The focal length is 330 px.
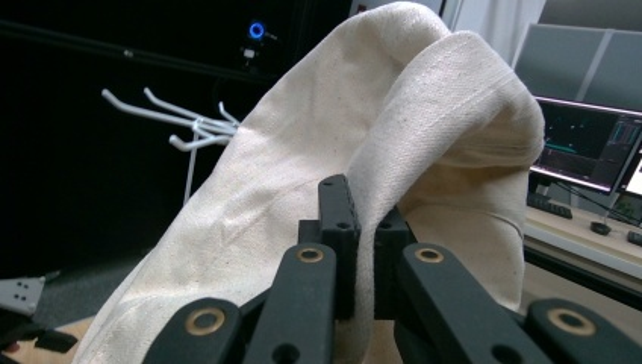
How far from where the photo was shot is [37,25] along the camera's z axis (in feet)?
3.319

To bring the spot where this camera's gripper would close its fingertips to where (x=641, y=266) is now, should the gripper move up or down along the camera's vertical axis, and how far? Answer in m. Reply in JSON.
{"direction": "down", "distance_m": 0.251}

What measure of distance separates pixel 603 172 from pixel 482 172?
1693mm

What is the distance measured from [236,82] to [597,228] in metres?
1.643

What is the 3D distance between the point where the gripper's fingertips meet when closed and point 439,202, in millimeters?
62

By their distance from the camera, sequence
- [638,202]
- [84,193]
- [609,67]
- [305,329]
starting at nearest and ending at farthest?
[305,329], [84,193], [638,202], [609,67]

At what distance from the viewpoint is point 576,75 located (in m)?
1.822

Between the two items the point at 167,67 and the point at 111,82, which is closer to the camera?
the point at 111,82

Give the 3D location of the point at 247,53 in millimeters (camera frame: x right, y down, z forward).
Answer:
(-338, -605, 1539)

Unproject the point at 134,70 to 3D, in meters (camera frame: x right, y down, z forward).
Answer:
(-0.715, -0.432, 1.257)

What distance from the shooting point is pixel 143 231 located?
1520 mm

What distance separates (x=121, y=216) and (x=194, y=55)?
760 millimetres

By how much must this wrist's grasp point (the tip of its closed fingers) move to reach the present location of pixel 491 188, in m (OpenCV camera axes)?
(0.064, -0.006, 0.028)

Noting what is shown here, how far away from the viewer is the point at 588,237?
1.188m

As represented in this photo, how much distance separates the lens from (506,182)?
0.452ft

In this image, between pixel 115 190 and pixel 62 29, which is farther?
pixel 115 190

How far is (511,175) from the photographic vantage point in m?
0.138

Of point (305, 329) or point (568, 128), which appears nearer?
point (305, 329)

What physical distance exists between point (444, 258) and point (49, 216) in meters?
1.564

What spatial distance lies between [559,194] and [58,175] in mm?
2224

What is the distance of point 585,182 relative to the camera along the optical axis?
1445 mm

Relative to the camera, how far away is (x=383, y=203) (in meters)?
0.088

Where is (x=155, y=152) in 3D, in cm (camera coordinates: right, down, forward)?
(-71.7, -13.3, 142.7)

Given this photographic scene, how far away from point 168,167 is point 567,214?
1.770 m

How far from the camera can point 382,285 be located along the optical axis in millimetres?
84

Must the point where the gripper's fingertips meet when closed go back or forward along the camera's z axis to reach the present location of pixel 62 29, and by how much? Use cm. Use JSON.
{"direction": "forward", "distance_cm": 94.4}

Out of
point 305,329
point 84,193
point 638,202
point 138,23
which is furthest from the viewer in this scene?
point 638,202
